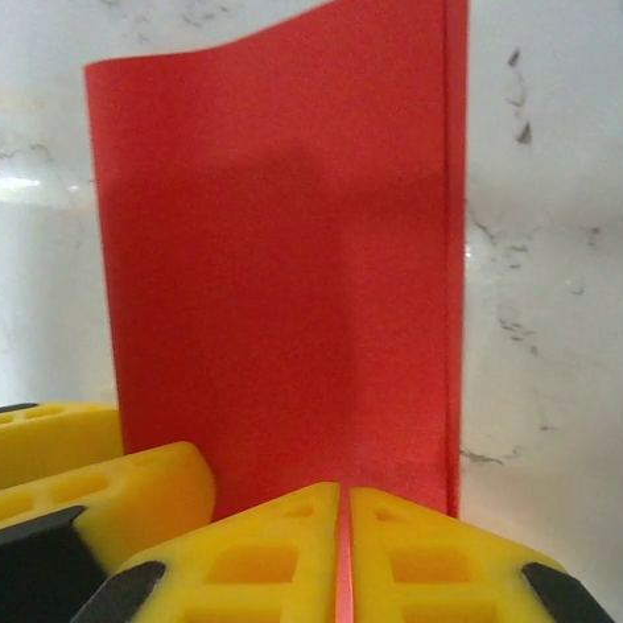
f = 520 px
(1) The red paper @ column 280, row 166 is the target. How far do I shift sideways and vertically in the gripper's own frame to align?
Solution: Left: 1.3 centimeters, up: 5.4 centimeters
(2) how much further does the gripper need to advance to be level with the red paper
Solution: 3.7 centimeters
